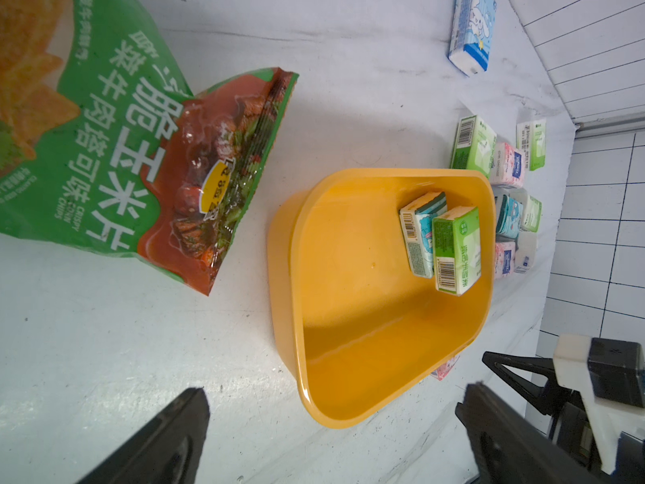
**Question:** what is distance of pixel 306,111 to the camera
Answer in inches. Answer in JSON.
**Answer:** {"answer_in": 8.4}

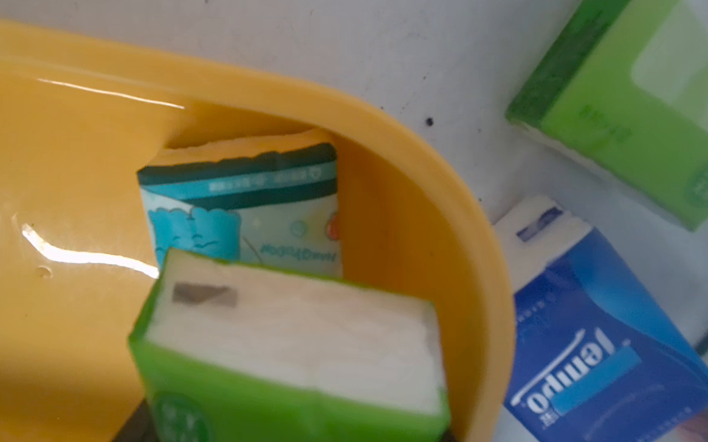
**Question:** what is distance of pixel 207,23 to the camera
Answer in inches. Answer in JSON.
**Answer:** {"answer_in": 4.3}

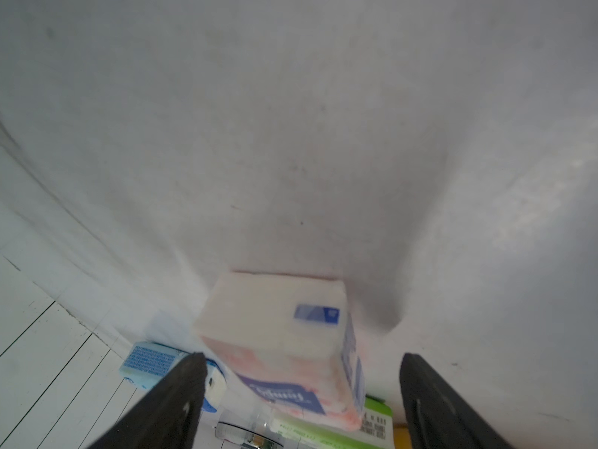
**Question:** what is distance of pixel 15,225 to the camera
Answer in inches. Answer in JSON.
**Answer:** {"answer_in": 5.4}

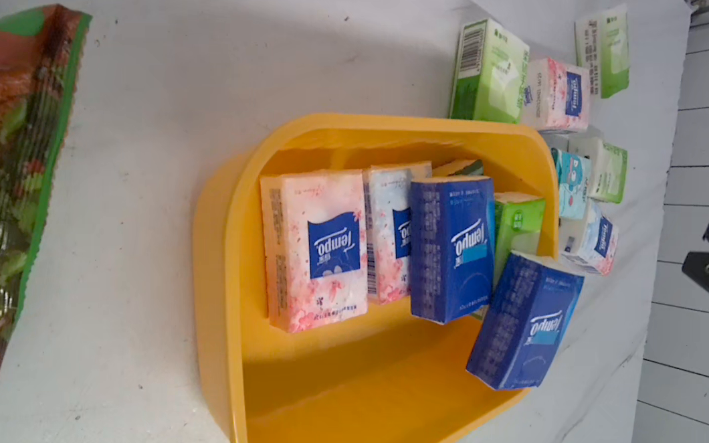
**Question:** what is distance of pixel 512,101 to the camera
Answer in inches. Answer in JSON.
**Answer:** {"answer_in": 13.3}

